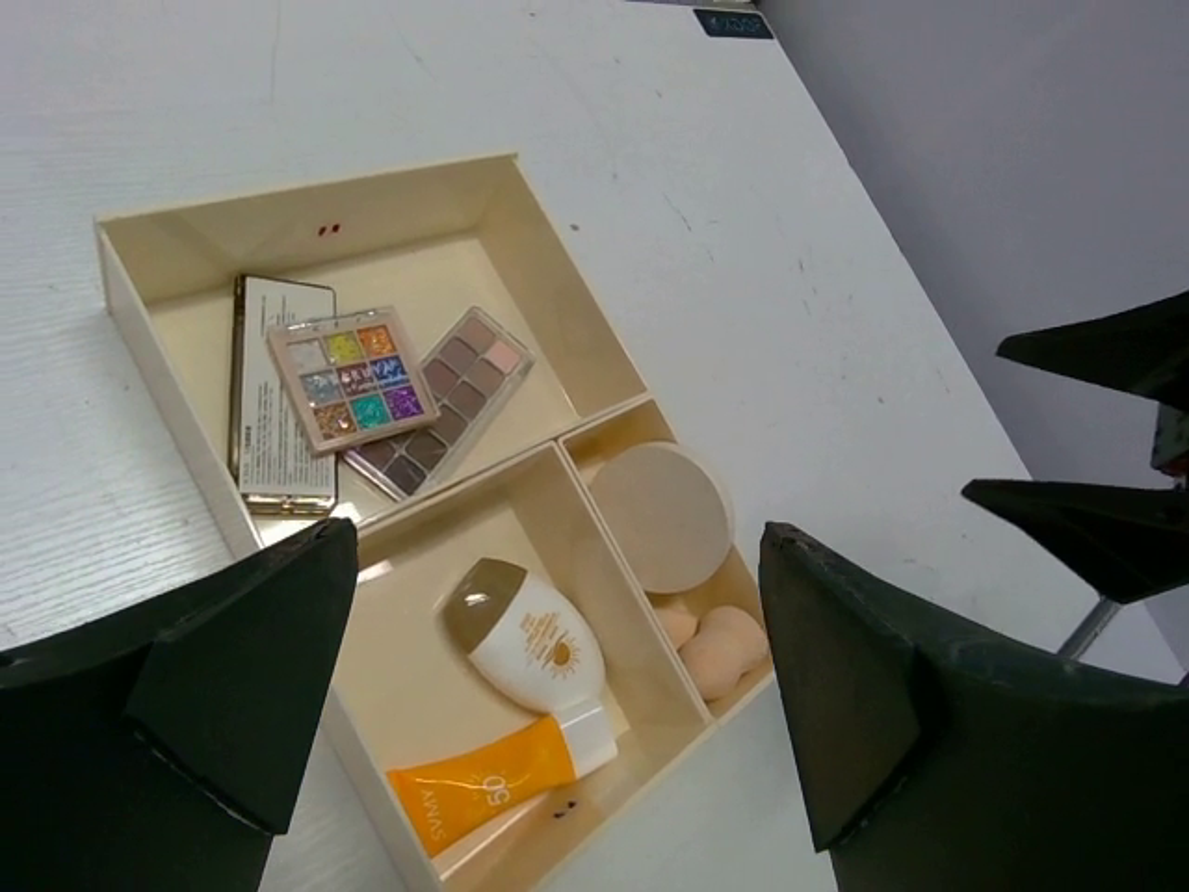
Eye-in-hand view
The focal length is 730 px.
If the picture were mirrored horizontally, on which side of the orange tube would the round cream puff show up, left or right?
left
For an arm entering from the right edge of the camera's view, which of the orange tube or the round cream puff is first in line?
the round cream puff
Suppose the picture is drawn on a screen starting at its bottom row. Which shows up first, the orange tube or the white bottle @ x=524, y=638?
the orange tube
